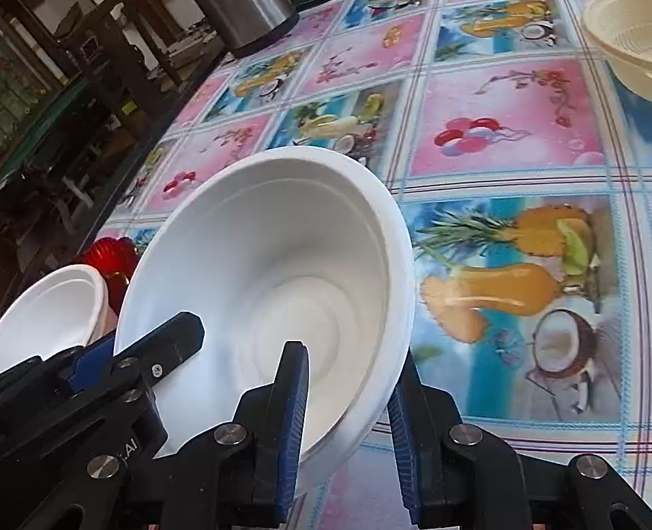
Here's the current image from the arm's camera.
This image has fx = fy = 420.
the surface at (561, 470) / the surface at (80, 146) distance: 77.5 in
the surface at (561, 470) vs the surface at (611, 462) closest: The surface at (561, 470)
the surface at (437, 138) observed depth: 10.8 in
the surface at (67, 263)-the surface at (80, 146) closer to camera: The surface at (67, 263)
